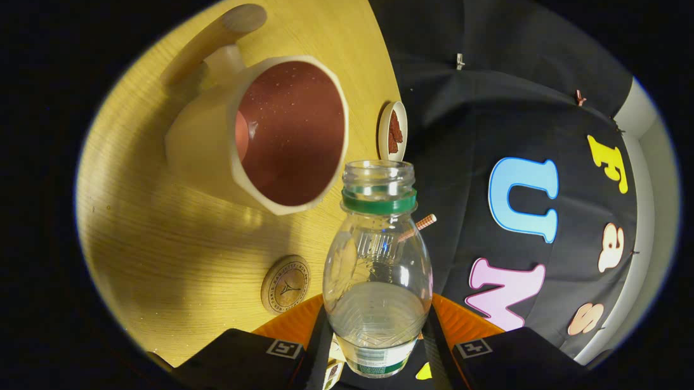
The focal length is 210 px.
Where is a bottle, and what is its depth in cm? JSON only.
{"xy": [378, 276], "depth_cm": 8.9}
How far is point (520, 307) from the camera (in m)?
0.490
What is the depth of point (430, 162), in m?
0.656
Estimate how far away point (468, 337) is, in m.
0.075
